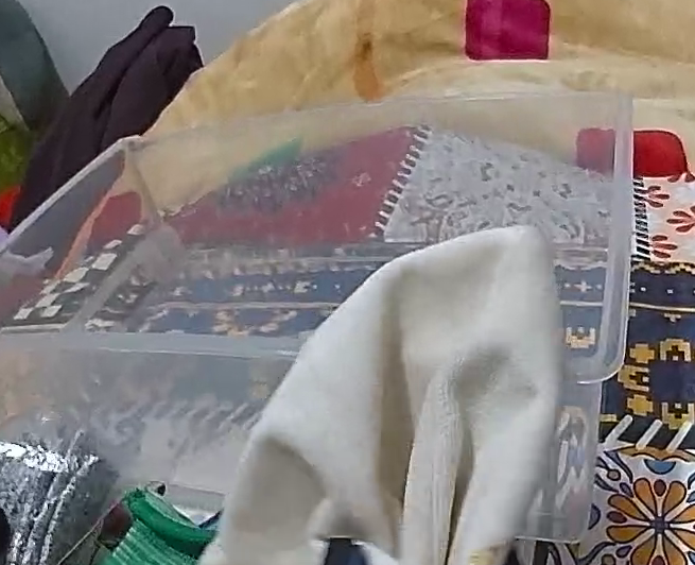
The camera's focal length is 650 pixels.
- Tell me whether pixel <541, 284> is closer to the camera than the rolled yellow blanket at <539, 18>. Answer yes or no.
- yes
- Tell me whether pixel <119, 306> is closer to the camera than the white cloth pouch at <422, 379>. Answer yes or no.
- no
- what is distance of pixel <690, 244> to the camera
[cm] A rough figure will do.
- It's 35 cm away.
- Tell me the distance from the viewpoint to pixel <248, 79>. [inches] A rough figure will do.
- Close to 29 in.
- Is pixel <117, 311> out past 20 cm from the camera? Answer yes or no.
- yes
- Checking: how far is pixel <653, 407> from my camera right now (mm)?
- Approximately 199 mm.
